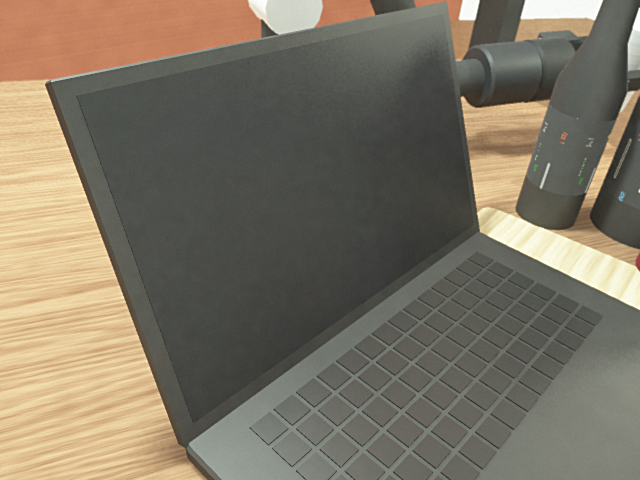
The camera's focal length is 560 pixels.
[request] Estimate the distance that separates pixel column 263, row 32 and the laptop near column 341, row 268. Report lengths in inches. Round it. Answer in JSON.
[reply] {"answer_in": 10}
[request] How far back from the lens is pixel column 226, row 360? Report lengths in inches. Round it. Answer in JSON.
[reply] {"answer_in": 13}
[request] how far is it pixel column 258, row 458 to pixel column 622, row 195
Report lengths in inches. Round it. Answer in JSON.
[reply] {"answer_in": 17}
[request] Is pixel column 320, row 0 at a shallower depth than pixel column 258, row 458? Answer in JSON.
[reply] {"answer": false}
